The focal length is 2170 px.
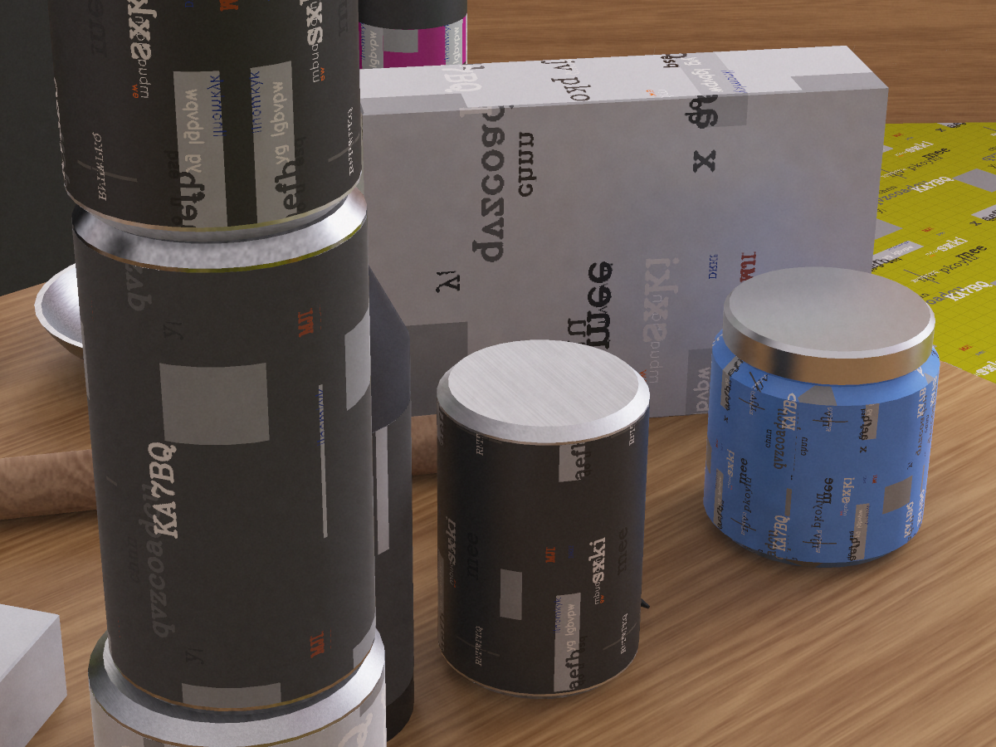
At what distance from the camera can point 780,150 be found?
91.3 centimetres

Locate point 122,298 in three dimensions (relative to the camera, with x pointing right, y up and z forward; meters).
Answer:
(-0.081, 0.016, 0.468)

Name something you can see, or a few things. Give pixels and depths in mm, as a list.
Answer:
- box (612, 199): 909 mm

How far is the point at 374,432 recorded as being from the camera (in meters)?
0.690

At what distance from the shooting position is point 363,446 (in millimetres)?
505

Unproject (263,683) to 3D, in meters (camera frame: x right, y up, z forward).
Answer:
(-0.055, -0.073, 0.508)

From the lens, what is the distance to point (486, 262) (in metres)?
0.912

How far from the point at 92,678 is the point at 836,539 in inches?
15.03

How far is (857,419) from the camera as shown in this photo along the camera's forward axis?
2.673 feet

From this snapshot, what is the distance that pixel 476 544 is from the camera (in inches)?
29.37

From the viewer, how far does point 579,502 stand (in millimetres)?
732

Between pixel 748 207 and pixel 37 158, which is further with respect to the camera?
pixel 37 158

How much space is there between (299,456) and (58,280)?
22.09 inches

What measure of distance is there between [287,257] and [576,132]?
0.443 m

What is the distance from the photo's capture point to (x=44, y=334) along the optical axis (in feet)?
3.385

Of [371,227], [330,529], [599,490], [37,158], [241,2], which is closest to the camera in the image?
[241,2]

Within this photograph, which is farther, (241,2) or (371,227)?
(371,227)

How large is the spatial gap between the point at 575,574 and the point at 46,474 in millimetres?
243
